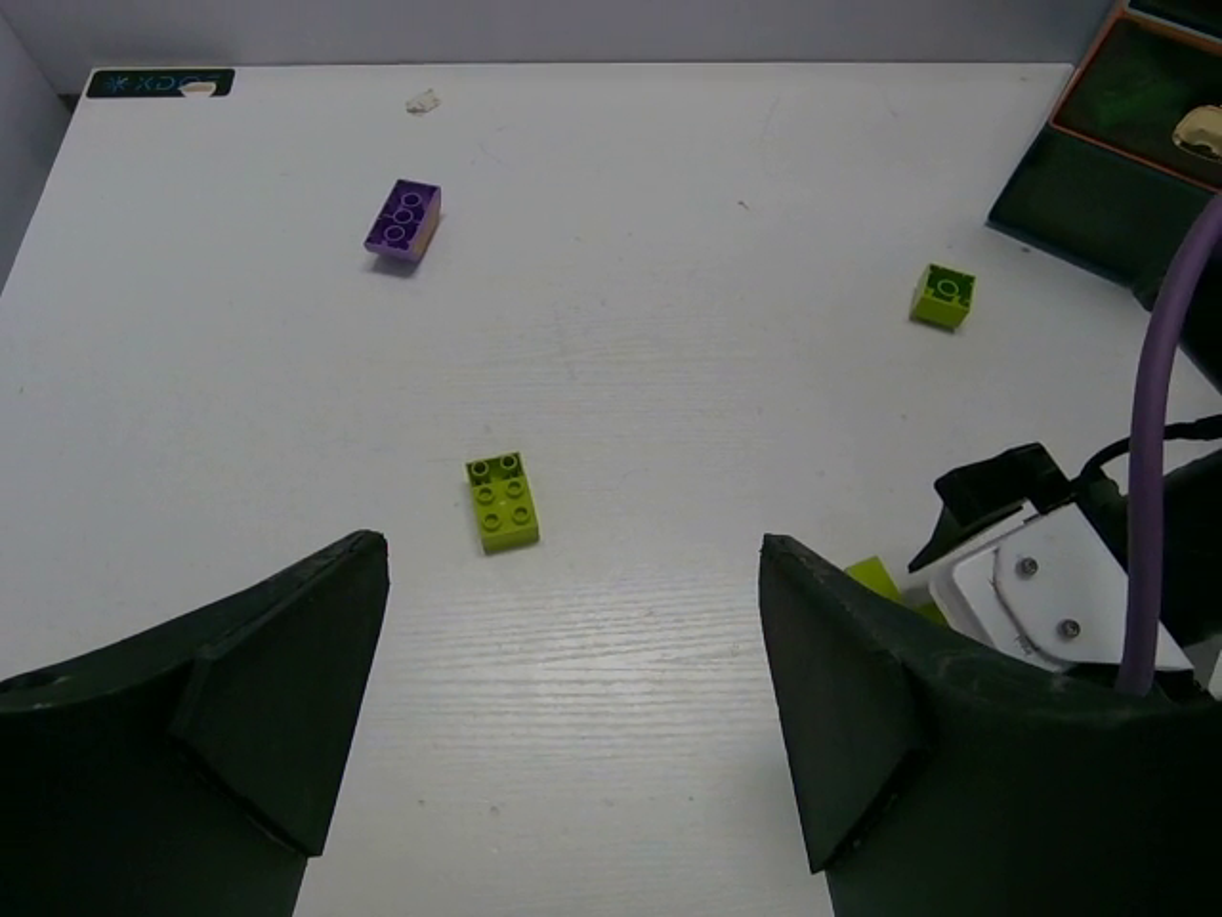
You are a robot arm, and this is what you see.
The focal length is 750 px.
- distance camera to the purple lego at pixel (403, 216): 51.1 centimeters
- distance from camera to the small green lego at pixel (940, 295): 48.7 centimeters
- the small green lego at pixel (940, 295) span across: 3.7 centimeters
- breadth of the purple lego at pixel (403, 216): 3.9 centimeters
- true length of the lime lego at pixel (506, 499): 5.1 centimeters
